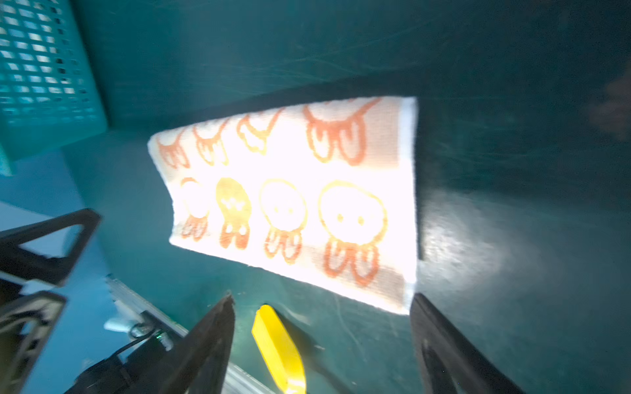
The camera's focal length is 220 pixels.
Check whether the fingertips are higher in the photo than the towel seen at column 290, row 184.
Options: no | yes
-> no
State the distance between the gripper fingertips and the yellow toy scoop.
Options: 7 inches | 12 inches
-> 7 inches
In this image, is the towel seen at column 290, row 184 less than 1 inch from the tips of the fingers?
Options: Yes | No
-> No
